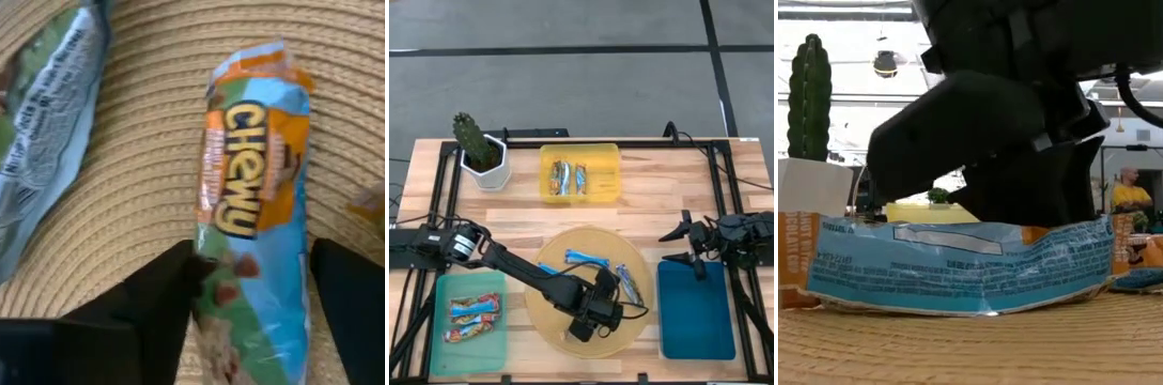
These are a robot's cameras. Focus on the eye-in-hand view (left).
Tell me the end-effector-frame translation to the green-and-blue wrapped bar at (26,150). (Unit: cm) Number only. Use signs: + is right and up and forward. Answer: (-7.9, 3.0, 2.0)
